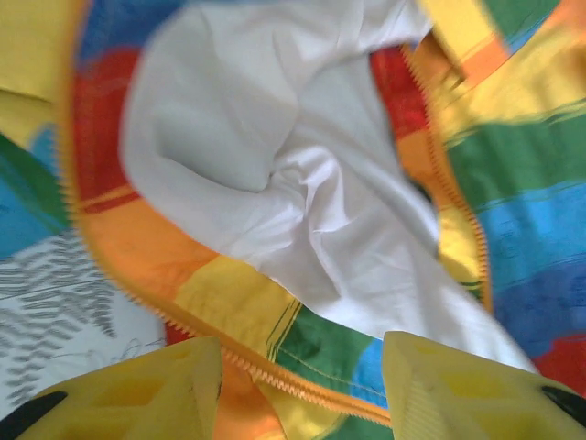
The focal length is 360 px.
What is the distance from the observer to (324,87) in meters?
0.206

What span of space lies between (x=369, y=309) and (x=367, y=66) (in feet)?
0.479

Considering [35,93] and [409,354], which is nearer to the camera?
[409,354]

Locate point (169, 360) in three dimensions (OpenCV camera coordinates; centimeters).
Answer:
(-2.7, 3.0, 7.6)

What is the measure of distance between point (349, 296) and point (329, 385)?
0.050m

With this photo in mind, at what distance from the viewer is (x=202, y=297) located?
171 mm

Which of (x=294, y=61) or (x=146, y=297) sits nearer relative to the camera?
(x=146, y=297)

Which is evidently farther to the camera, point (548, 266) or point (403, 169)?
point (548, 266)

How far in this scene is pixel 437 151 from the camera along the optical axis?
23.0 cm

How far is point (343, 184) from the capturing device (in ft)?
0.610

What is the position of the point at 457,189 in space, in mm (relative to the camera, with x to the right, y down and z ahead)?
(105, -20, 231)

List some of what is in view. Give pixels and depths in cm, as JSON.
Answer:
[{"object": "orange zipper", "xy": [293, 386], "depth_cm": 17.8}]

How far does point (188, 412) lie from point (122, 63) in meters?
0.154

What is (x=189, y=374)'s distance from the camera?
7.0 cm

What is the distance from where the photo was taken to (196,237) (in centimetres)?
15.3

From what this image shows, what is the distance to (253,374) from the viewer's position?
0.584 feet

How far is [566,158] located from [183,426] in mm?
287

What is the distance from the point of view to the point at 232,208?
159mm
